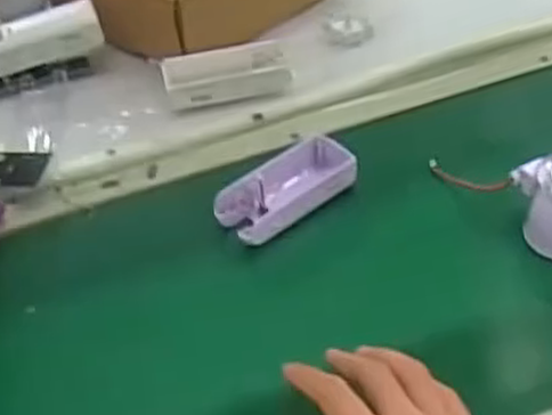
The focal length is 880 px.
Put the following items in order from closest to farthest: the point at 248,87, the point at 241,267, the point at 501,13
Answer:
the point at 241,267
the point at 248,87
the point at 501,13

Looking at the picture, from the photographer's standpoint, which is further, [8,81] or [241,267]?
[8,81]

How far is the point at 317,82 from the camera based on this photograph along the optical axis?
2.453 feet

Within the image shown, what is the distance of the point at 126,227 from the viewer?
2.120ft

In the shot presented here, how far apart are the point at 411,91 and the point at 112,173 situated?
0.864 ft

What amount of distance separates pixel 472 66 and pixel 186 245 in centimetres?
31.7

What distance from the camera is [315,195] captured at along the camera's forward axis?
0.648m

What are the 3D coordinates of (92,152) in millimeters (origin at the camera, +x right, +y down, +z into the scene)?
(-147, -44, 702)

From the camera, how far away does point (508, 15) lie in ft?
2.676

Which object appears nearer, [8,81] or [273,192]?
[273,192]

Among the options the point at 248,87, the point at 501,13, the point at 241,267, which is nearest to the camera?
the point at 241,267

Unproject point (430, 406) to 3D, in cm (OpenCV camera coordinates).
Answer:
(8.3, 10.7, 46.7)

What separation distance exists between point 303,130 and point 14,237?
9.93 inches

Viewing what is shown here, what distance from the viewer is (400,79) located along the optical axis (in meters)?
0.766

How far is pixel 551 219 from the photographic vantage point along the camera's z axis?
0.601 meters

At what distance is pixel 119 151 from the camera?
0.707 meters

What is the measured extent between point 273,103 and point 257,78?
0.97 inches

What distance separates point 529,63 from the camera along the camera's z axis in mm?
793

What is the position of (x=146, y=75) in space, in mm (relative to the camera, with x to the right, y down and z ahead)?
(-115, -116, 780)

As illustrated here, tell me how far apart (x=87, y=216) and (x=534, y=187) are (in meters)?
0.320

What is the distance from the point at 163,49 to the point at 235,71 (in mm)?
132

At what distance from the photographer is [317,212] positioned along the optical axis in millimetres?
667
